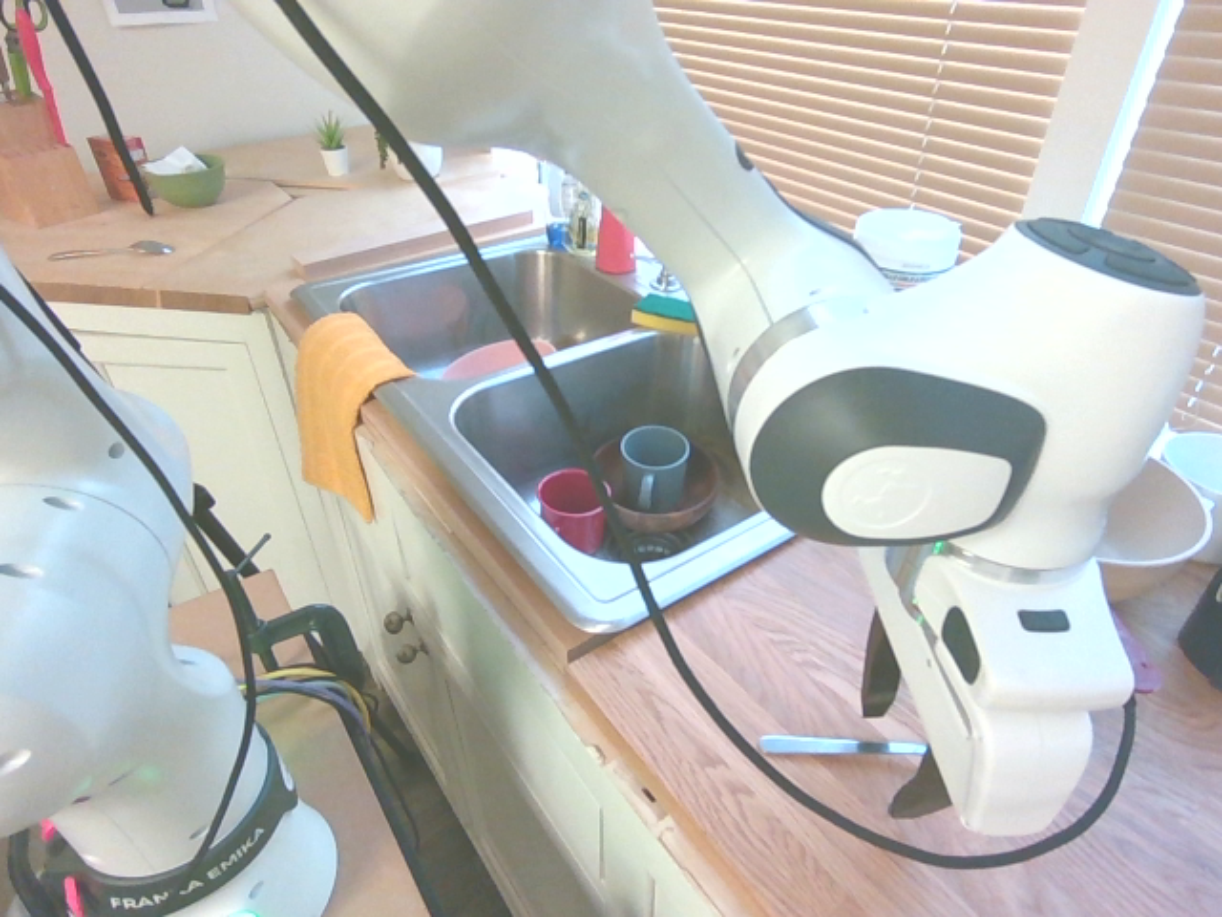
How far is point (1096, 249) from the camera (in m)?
0.27
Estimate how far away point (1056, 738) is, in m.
0.32
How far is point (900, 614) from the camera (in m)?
0.43
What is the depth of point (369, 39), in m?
0.19
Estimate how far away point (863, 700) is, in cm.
51.3
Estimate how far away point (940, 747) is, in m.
0.38
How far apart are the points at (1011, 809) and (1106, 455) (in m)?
0.16
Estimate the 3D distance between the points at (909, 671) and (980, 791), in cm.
9.0
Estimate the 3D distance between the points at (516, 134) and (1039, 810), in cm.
35.6
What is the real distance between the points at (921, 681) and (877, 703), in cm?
12.5
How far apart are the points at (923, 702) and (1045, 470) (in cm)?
16.1
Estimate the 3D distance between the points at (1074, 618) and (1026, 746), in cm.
5.9
